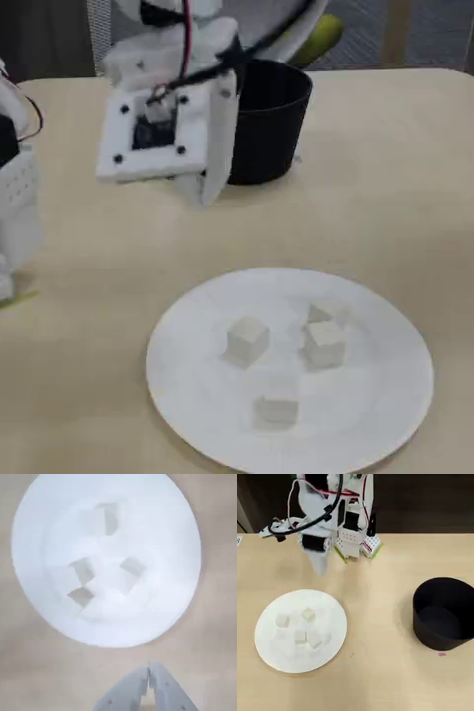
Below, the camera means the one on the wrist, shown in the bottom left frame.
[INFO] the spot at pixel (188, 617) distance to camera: 19.9cm.
